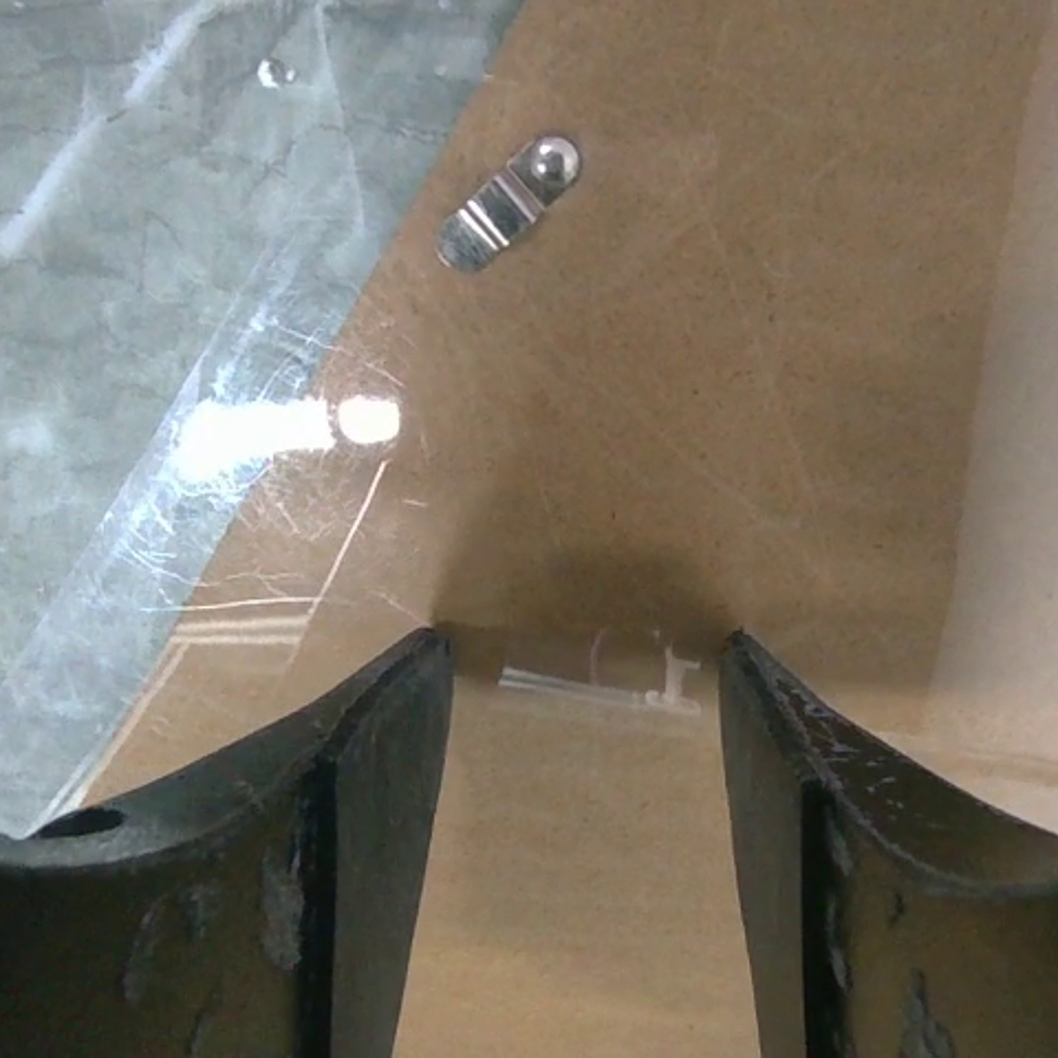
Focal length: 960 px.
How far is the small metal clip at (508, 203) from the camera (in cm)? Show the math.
Physical span: about 2.3 cm
Opposite edges: (446, 263), (572, 144)
Span in the image = sqrt((572 - 446)^2 + (263 - 144)^2) = 173 px
Depth = focal length * physical span / span in the image = 960 * 2.3 / 173 = 12.8 cm
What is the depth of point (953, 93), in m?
0.121
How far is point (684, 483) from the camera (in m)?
0.143
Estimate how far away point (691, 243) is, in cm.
12.9
